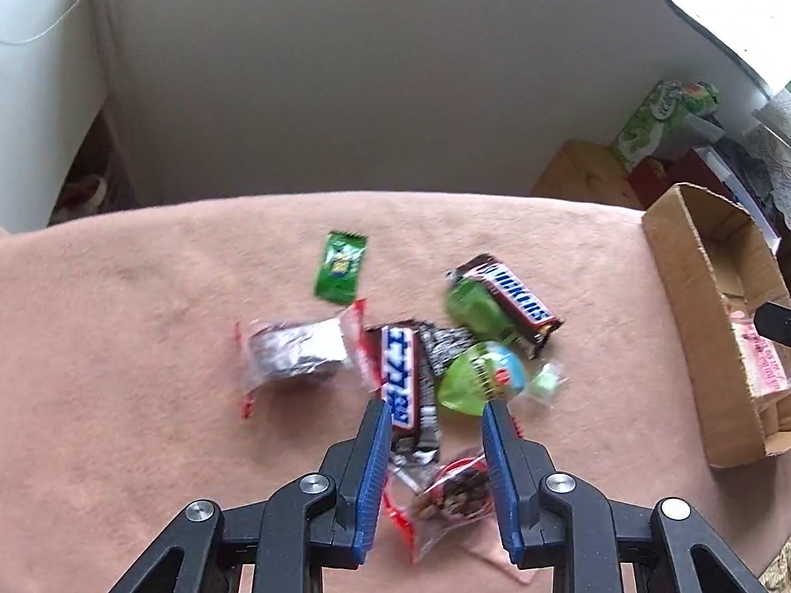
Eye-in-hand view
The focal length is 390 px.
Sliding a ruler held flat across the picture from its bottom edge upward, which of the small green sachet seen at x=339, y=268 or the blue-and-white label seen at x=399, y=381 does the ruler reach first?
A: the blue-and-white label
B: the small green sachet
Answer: A
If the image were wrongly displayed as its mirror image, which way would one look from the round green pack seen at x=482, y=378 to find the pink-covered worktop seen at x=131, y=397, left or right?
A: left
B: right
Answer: B
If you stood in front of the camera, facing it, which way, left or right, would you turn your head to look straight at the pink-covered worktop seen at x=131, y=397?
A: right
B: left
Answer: A
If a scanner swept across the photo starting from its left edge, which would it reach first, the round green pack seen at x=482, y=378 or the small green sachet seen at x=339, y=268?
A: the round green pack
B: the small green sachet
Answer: B
